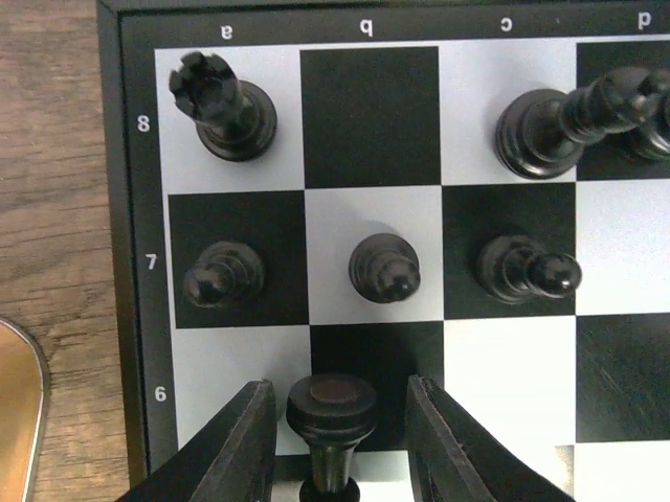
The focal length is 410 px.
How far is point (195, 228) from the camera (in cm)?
9.5
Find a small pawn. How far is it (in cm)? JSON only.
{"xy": [517, 271], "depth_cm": 8.4}
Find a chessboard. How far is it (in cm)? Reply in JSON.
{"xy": [389, 110], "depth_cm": 9.3}
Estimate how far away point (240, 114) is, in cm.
7.8
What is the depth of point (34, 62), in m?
0.11
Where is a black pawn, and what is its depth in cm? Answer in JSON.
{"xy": [226, 276], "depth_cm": 7.6}
